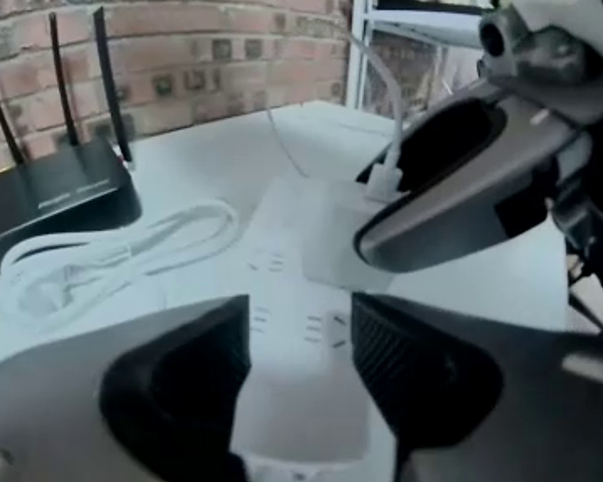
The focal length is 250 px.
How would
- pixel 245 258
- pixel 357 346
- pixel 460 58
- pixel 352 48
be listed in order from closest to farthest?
pixel 357 346 < pixel 245 258 < pixel 352 48 < pixel 460 58

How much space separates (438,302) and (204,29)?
52.8 centimetres

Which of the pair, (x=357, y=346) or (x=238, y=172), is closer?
(x=357, y=346)

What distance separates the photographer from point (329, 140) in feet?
1.336

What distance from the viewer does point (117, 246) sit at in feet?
0.536

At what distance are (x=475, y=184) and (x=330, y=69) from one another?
2.294 ft

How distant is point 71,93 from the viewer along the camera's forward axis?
10.04 inches

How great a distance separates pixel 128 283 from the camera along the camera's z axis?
0.174 meters

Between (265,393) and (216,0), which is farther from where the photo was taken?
(216,0)

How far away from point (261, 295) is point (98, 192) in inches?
6.64

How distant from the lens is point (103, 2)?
0.201 m

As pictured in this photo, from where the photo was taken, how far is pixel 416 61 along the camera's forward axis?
0.929 metres

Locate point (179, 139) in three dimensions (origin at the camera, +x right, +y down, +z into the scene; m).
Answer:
(-0.214, -0.169, 0.384)

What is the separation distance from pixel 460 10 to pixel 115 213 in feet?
2.547

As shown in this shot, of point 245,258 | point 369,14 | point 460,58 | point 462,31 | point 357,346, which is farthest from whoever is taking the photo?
point 460,58

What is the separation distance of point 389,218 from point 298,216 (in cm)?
14.4

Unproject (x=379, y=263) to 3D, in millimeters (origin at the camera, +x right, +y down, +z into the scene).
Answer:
(34, 11, 112)

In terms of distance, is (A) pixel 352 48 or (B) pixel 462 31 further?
(A) pixel 352 48

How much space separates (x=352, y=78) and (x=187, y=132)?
1.630 ft

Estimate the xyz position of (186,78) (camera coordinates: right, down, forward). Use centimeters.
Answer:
(-21.4, -28.9, 36.9)

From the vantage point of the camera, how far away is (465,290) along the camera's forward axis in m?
0.184

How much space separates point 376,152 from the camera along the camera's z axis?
38.0 centimetres

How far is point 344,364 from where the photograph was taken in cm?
14.6
